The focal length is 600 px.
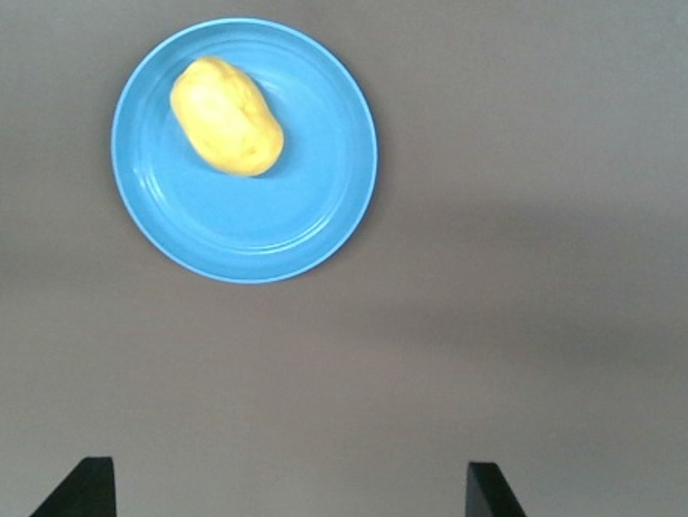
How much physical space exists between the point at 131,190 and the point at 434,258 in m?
0.249

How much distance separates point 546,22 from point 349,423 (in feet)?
1.223

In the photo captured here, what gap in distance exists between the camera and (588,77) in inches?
18.06

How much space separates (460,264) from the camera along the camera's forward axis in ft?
1.646

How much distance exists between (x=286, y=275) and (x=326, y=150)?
10.4 cm

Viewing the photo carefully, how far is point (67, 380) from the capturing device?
1.734ft

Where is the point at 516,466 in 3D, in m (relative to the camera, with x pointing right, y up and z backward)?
(0.162, -0.196, -0.563)

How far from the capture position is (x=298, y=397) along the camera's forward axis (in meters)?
0.537

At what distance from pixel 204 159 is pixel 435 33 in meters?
0.200

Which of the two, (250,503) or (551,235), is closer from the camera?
(551,235)

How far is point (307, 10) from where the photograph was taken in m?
0.440

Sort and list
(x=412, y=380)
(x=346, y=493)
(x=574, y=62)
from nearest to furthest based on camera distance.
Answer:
1. (x=574, y=62)
2. (x=412, y=380)
3. (x=346, y=493)

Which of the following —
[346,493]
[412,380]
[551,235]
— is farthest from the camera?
[346,493]

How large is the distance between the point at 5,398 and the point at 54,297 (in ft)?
0.378

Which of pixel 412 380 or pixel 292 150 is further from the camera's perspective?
pixel 412 380

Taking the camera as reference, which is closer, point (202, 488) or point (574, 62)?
point (574, 62)

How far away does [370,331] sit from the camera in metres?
0.518

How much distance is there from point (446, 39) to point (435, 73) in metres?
0.026

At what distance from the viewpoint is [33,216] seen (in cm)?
48.3

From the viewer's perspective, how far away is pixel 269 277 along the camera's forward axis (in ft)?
1.582

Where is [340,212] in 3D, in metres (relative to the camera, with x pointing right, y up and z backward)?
(-0.003, 0.036, -0.471)

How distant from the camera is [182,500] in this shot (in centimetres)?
56.9

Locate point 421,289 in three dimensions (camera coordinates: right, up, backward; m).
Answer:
(0.066, -0.026, -0.507)
